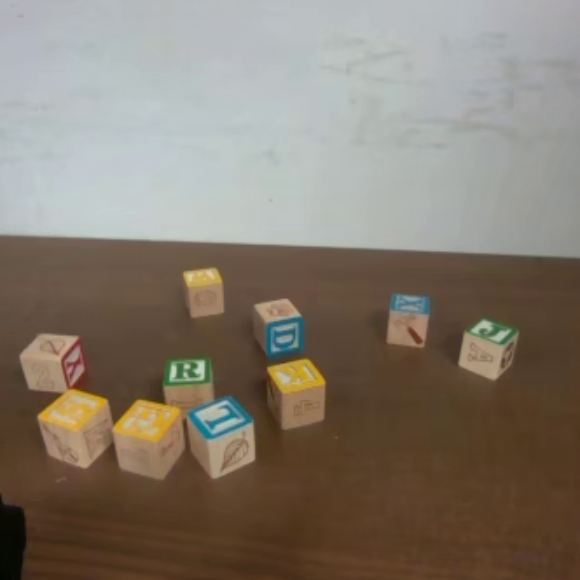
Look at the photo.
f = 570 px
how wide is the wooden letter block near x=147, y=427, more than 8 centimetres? no
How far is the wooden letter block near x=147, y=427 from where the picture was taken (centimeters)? 33 centimetres
